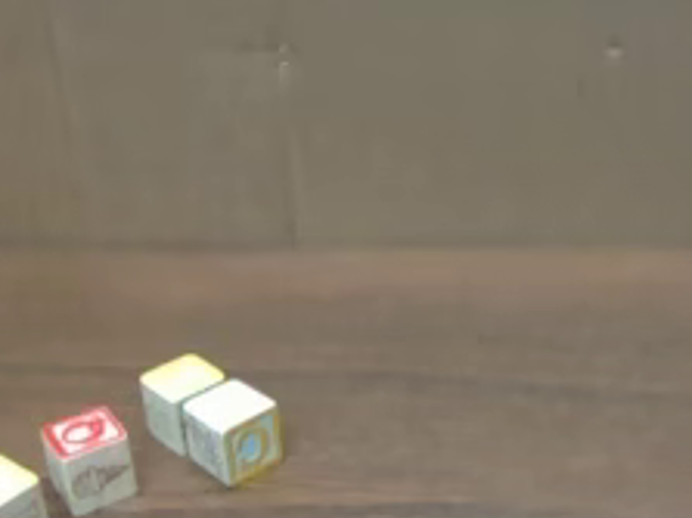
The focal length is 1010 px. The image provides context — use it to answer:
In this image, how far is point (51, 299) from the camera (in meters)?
0.618

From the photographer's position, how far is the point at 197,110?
63.7 cm

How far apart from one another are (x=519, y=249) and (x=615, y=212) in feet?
0.199

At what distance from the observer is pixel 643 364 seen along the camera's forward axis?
49.7 centimetres

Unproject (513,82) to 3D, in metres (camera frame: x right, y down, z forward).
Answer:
(0.096, -0.102, 0.593)

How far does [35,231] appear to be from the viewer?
0.698 metres

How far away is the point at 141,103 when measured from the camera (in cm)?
64.3

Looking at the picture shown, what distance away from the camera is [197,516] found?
0.410 m

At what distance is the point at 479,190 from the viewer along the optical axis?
0.623 m

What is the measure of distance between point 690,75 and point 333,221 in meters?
0.226

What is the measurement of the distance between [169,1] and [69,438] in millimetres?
306

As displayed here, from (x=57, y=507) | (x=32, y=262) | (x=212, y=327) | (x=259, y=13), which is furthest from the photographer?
(x=32, y=262)

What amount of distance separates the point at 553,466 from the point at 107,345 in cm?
25.8

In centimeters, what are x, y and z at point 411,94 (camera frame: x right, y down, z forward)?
(3.8, -9.8, 60.7)

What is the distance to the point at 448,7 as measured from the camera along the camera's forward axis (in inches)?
22.93

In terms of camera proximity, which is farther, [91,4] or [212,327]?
[91,4]

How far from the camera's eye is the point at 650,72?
1.892ft

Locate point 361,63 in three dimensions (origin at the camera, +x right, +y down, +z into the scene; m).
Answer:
(0.008, -0.116, 0.605)

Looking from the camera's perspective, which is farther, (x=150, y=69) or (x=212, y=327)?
(x=150, y=69)

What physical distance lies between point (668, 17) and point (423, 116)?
145 mm

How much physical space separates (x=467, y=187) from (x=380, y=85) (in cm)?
8.2

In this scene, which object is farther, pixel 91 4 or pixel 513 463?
pixel 91 4

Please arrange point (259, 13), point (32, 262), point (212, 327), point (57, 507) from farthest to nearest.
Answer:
point (32, 262) > point (259, 13) > point (212, 327) > point (57, 507)
